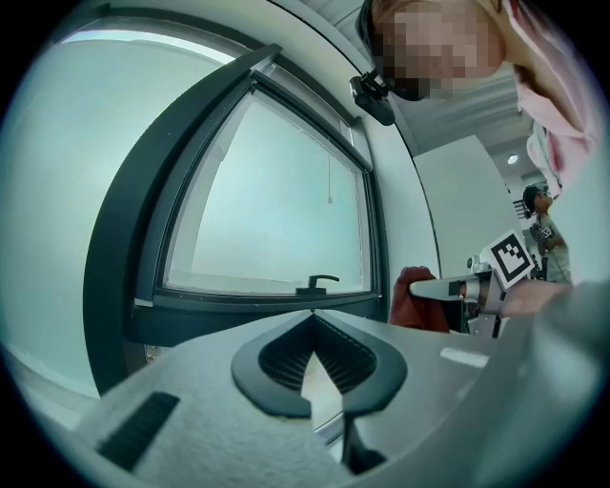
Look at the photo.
* **nearer to lens (the surface at x=323, y=195 / the surface at x=329, y=153):** surface at x=323, y=195
* **nearer to lens (the surface at x=201, y=159 / the surface at x=338, y=294):** surface at x=201, y=159
* **nearer to lens (the surface at x=283, y=124 / the surface at x=186, y=152):** surface at x=186, y=152
* **the surface at x=235, y=250 z-depth (inches):** 13.5
* **dist the surface at x=235, y=250 to the surface at x=201, y=159 (inches):** 9.7
